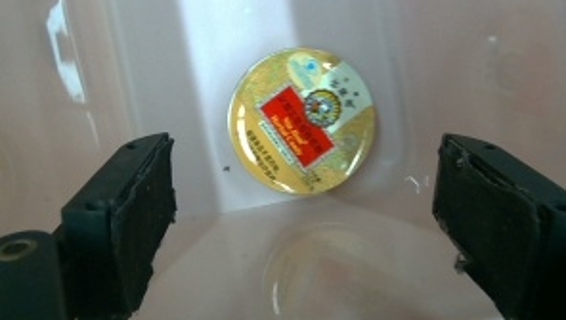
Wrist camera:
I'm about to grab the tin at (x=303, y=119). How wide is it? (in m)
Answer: ~0.068 m
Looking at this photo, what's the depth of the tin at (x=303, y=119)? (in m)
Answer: ~0.196 m
